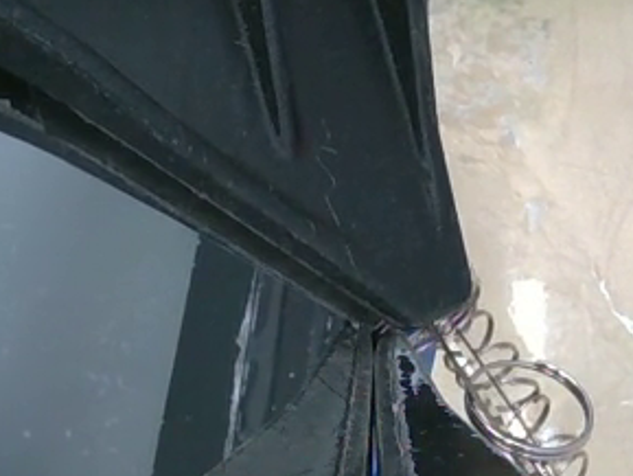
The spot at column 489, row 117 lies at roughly 52.3cm from the camera.
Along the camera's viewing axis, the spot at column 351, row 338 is 13.4cm out.
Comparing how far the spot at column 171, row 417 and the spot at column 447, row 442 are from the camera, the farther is the spot at column 171, row 417.
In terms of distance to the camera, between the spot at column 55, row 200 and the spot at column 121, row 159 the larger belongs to the spot at column 55, row 200.
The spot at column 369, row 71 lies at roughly 12.8cm from the camera.
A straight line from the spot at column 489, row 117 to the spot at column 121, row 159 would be 41.9cm long.
